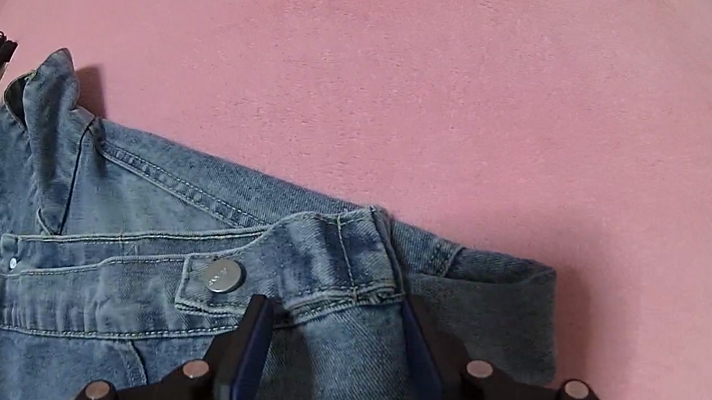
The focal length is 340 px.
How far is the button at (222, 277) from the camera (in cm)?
12.6
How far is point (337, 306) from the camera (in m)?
0.109
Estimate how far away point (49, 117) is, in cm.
15.1
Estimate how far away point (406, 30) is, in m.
0.147
